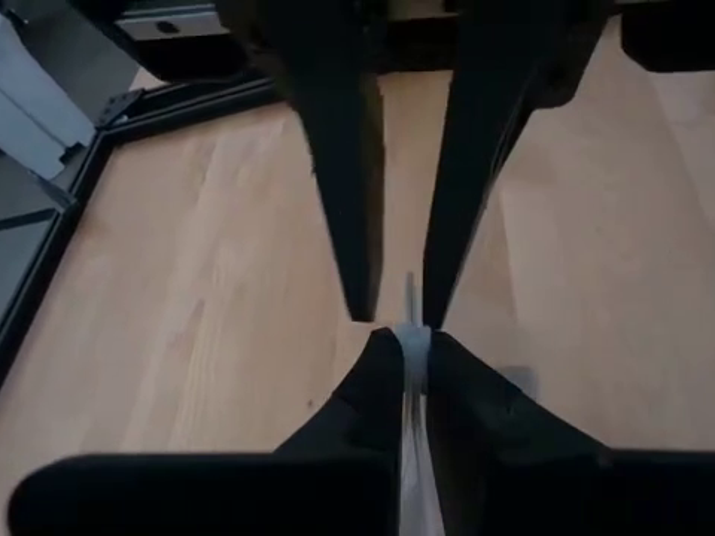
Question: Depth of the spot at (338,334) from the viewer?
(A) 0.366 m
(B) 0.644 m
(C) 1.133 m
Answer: A

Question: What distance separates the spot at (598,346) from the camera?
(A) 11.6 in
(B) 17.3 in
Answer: A

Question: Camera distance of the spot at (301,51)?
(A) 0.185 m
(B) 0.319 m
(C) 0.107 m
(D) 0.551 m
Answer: C

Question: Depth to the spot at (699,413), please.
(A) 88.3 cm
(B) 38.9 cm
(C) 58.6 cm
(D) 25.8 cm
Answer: D

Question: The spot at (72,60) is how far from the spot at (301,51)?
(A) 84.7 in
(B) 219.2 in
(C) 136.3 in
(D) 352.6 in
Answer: C

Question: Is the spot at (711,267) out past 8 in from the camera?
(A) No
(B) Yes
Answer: B

